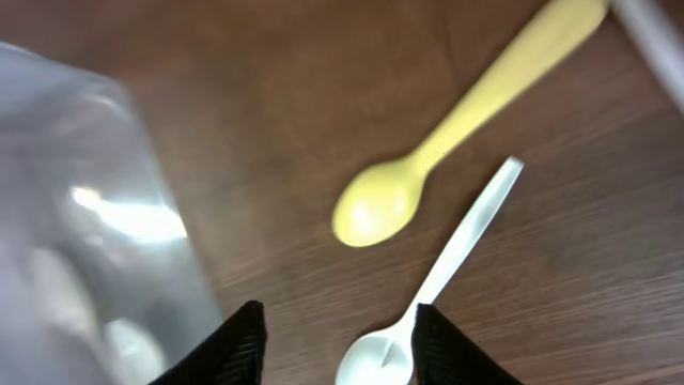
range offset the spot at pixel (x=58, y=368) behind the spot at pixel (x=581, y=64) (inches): 2.9
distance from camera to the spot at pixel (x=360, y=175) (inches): 6.8
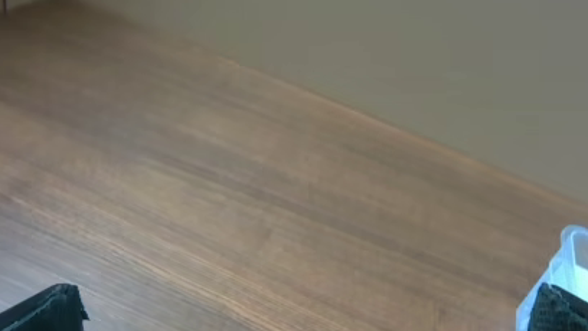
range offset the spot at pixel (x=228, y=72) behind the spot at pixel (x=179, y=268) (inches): 10.7
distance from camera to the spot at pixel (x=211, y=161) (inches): 19.2
